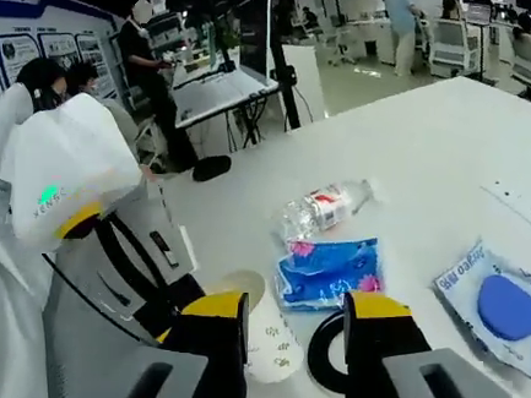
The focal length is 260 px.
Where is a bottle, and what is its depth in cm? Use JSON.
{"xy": [310, 214], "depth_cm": 36.5}
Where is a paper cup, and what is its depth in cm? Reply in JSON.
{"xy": [275, 355], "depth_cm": 14.8}
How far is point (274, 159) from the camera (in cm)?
60.1
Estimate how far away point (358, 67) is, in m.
4.022
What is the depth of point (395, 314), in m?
0.079
